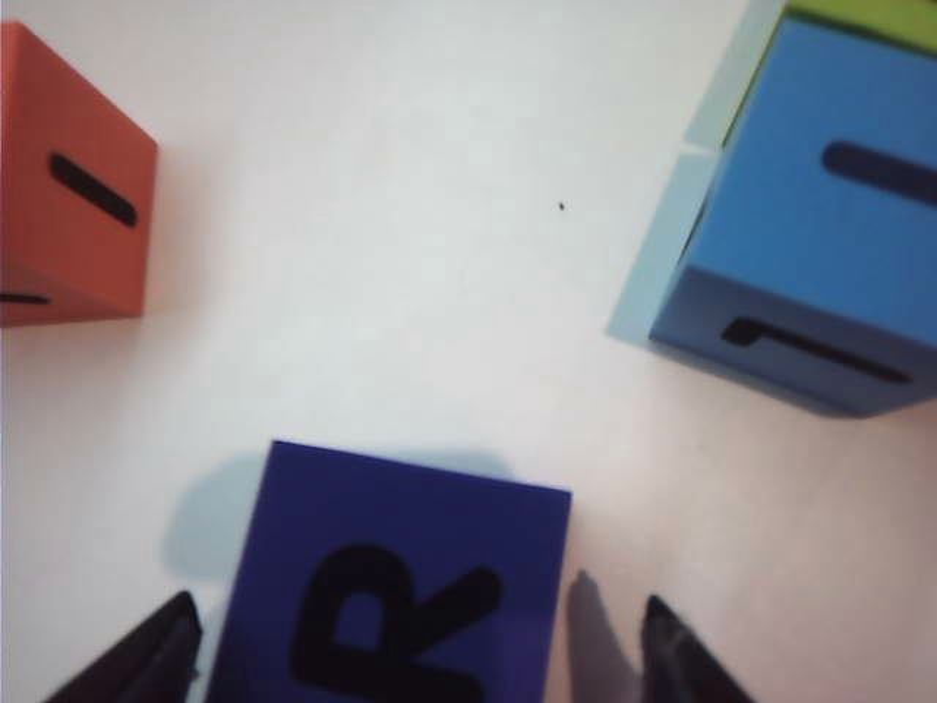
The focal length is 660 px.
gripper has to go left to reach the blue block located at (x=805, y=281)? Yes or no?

no

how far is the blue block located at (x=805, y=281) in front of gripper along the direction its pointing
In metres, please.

0.037 metres

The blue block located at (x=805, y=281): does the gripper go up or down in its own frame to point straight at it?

up

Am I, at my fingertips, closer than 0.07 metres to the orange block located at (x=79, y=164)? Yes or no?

no

